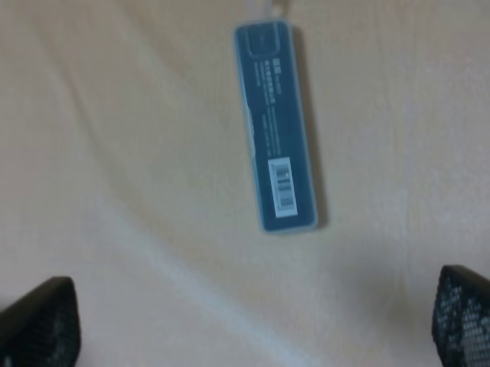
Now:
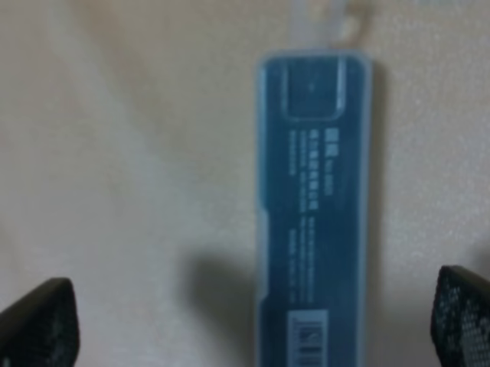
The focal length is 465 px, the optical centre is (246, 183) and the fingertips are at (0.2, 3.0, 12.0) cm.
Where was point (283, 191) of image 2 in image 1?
[255, 95]
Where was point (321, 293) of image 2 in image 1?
[284, 148]
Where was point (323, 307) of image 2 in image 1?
[286, 156]
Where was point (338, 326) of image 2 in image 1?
[296, 164]
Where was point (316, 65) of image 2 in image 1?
[262, 27]
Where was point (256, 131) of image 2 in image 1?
[237, 66]
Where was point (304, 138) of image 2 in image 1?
[262, 65]
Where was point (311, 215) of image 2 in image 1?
[272, 106]
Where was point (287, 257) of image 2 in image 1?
[263, 130]
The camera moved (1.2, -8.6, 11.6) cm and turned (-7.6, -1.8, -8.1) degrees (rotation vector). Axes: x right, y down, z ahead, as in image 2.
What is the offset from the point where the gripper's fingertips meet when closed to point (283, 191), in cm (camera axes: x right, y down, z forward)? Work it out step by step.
In image 1: (255, 95)
Lens distortion: small
Without the rotation = (255, 95) rotated by (7.6, 1.8, 8.1) degrees = (287, 32)
Parallax in y = 32 - 191 = -159 px
Pixels from centre = 32 - 183 = -151 px
Depth = (focal length * move down - pixels from centre * move ahead) / parallax = (465 * (-8.6) - (-151) * 11.6) / (-159) = (-3999 - (-1751.6)) / (-159) = -2247.4 / (-159) = 14.1 cm
Right of the camera = (x - centre x) * depth / focal length = (283 - 246) * 14.1 / 465 = 1.1 cm
Down from the camera = (y - centre y) * depth / focal length = (191 - 183) * 14.1 / 465 = 0.2 cm
From the fingertips = (right, down, depth) - fingertips = (1.1, 0.2, 14.1) - (0.2, 3.0, 12.0) = (0.9, -2.8, 2.1) cm
Between the fingers? no
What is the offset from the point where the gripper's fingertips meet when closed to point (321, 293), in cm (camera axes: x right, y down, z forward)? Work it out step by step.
In image 1: (284, 148)
Lens distortion: small
Without the rotation = (284, 148) rotated by (7.6, 1.8, 8.1) degrees = (309, 92)
Parallax in y = 92 - 293 = -201 px
Pixels from centre = 92 - 183 = -91 px
Depth = (focal length * move down - pixels from centre * move ahead) / parallax = (465 * (-8.6) - (-91) * 11.6) / (-201) = (-3999 - (-1055.6)) / (-201) = -2943.4 / (-201) = 14.6 cm
Right of the camera = (x - centre x) * depth / focal length = (321 - 246) * 14.6 / 465 = 2.4 cm
Down from the camera = (y - centre y) * depth / focal length = (293 - 183) * 14.6 / 465 = 3.5 cm
From the fingertips = (right, down, depth) - fingertips = (2.4, 3.5, 14.6) - (0.2, 3.0, 12.0) = (2.2, 0.5, 2.6) cm
Between the fingers? no
